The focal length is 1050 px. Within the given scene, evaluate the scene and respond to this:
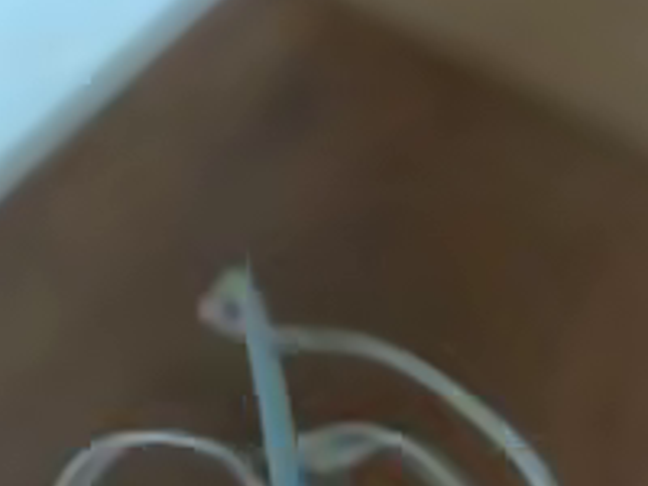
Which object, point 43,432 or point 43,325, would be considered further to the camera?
point 43,325

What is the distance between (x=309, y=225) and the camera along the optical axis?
1.445ft

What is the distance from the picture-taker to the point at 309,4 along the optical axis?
517 millimetres

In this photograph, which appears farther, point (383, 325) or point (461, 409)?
point (383, 325)

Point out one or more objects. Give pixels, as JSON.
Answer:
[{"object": "white cable", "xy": [273, 413]}]

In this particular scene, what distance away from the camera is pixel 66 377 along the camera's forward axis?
427 mm

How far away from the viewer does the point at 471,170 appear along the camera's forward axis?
17.12 inches

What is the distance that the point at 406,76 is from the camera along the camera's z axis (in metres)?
0.474

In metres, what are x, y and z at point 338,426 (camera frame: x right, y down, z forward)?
(0.005, 0.066, 0.382)

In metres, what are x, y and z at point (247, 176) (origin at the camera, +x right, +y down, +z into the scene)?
(-0.034, -0.029, 0.464)

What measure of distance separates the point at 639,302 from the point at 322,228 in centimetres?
13.0

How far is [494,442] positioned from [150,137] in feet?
0.734

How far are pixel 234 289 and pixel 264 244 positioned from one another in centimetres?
2.9

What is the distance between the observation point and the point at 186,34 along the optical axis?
529 millimetres

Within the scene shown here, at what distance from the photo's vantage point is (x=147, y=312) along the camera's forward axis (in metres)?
0.435

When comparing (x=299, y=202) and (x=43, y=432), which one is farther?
(x=299, y=202)

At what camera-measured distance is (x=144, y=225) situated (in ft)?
1.522

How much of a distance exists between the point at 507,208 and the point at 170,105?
17.6cm
